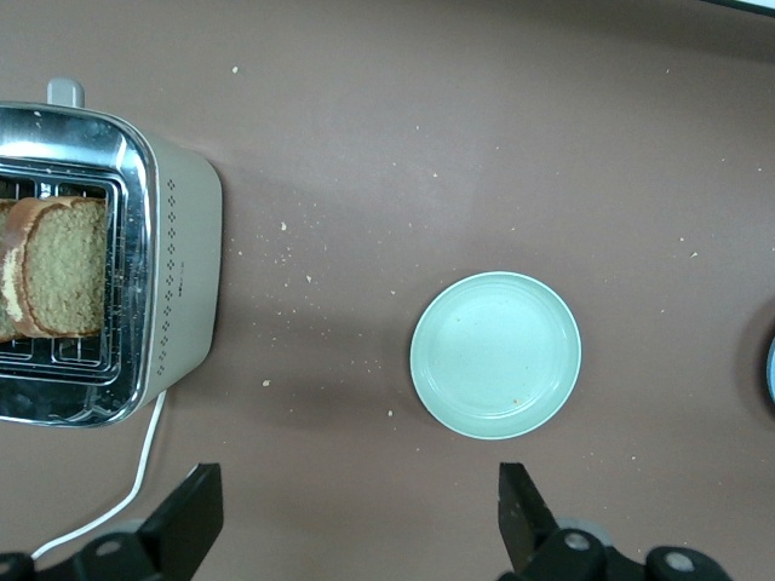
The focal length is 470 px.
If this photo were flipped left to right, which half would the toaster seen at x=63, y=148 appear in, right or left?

right

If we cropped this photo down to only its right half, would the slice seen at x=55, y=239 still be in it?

no

